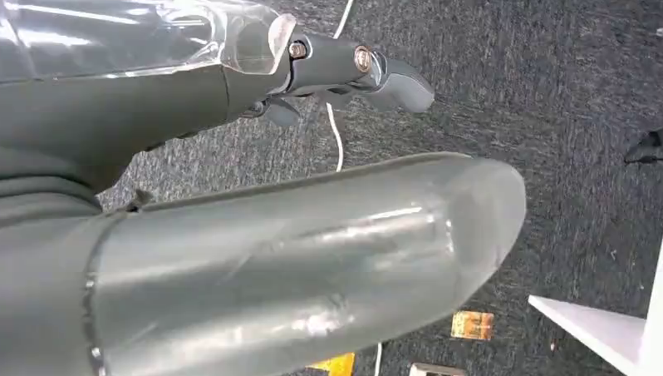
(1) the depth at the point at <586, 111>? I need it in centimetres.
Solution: Depth: 73.3 centimetres.
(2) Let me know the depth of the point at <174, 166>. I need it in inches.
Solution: Its depth is about 27.9 inches.
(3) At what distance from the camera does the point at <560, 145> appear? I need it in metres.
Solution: Estimated at 0.729 metres.
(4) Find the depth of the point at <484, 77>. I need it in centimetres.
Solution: About 73.2 centimetres from the camera.
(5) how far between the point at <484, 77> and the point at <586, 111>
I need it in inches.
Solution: They're about 9.2 inches apart.
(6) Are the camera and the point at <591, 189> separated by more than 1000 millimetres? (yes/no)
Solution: no
